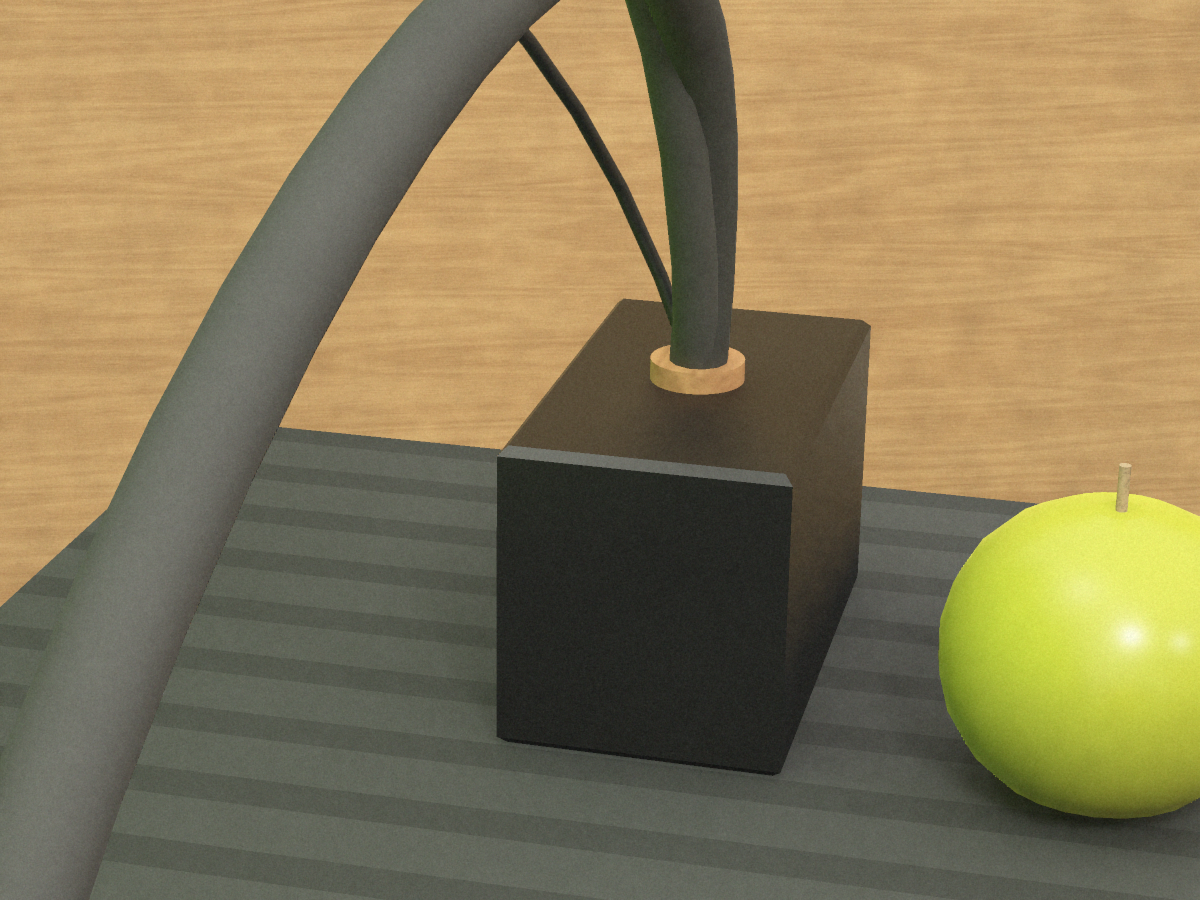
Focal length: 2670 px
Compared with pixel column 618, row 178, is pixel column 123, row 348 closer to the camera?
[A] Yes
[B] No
B
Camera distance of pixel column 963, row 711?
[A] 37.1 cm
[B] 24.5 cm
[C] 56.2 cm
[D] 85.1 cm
C
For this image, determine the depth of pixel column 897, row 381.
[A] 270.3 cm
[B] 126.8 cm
A
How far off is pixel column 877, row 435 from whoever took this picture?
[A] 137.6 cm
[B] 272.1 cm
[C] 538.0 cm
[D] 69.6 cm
B
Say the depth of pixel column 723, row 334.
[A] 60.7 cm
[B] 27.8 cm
A
